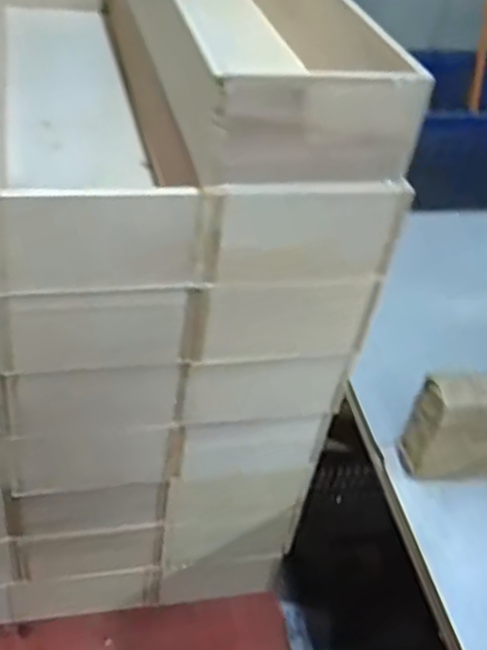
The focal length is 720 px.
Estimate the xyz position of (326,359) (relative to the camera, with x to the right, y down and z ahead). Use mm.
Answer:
(68, 29, 599)

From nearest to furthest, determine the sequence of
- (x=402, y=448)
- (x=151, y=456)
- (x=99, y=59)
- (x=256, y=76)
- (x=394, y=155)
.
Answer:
1. (x=256, y=76)
2. (x=394, y=155)
3. (x=151, y=456)
4. (x=402, y=448)
5. (x=99, y=59)

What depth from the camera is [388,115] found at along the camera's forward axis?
1.514 ft

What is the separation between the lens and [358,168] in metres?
0.488

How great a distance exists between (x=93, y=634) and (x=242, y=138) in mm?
583

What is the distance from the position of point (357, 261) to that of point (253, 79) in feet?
0.561

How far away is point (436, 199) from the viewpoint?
231.6 cm

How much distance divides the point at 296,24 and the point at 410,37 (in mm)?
2053

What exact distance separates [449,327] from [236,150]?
640mm

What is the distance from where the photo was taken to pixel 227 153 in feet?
1.472

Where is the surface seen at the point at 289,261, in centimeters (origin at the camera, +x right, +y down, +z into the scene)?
(3.4, -4.8, 54.0)

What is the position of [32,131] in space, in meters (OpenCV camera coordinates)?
(-0.194, -0.179, 0.652)

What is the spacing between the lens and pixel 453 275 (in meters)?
0.999

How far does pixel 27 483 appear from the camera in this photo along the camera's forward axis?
61.6 centimetres

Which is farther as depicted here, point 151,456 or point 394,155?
point 151,456

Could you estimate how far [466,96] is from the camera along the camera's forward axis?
2.389 metres

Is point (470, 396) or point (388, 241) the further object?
point (470, 396)

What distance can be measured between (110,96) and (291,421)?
1.218ft

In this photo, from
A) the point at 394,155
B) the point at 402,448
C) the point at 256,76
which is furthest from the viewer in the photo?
the point at 402,448

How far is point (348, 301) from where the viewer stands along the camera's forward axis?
0.560 m

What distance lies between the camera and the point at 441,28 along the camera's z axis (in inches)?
96.14

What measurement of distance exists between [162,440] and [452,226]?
1.870ft

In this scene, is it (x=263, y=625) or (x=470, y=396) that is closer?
(x=470, y=396)
